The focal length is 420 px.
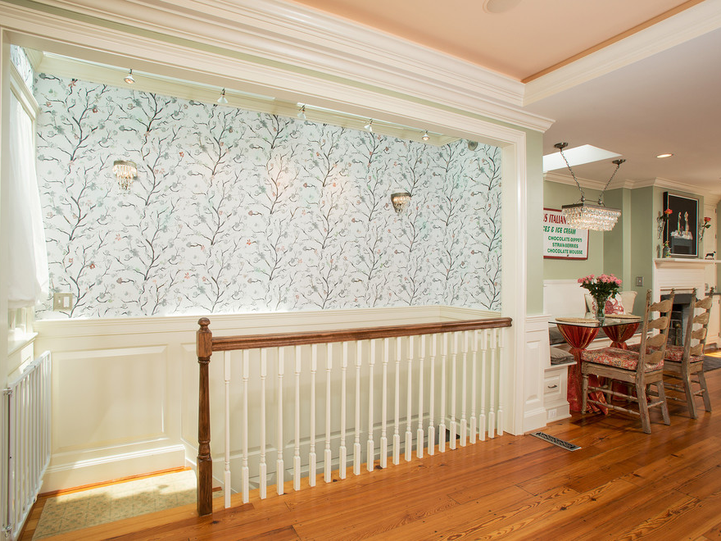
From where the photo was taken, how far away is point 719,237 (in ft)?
21.9

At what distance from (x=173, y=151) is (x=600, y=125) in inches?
135

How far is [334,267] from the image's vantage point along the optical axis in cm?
383

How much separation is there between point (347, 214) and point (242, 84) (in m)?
1.77

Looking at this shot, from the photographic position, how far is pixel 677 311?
20.6 ft

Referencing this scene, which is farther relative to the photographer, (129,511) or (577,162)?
(577,162)

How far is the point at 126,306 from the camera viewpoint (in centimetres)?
306

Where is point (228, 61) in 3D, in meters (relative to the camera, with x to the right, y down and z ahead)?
(-0.68, -1.08, 2.19)

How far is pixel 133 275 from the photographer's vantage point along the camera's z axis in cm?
308

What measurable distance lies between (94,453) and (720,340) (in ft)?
28.3

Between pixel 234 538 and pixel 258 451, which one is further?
pixel 258 451

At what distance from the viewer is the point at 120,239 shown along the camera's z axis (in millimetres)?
3046

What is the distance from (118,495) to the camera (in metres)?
2.79

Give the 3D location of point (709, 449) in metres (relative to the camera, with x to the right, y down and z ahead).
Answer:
(2.53, 1.30, 2.95)

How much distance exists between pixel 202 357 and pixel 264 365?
13.0 inches

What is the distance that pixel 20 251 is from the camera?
82.7 inches

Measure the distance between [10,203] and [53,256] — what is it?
0.95 m

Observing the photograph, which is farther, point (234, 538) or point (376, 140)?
point (376, 140)

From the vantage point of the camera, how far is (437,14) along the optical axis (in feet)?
7.45

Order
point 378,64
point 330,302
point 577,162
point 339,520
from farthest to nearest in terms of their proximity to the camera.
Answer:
1. point 577,162
2. point 330,302
3. point 378,64
4. point 339,520

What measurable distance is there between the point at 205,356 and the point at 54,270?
4.91ft

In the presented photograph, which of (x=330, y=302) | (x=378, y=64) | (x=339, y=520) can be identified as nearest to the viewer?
(x=339, y=520)

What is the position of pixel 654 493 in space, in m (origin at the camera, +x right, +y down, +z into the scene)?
(1.70, 1.29, 2.36)
